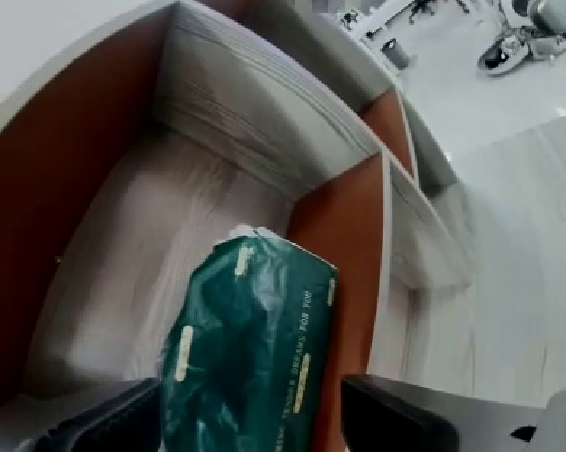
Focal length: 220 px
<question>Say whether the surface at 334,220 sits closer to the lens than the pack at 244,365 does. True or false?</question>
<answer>False</answer>
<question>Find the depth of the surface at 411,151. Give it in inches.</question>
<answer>10.0in.</answer>
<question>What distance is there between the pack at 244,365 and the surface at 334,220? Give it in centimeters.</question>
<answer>~14.7cm</answer>
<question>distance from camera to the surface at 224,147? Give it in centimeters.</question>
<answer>23.2cm from the camera.</answer>
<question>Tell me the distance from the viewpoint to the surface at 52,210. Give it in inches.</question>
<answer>I'd estimate 3.8in.</answer>
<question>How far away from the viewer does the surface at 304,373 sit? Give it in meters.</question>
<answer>Its depth is about 0.112m.</answer>
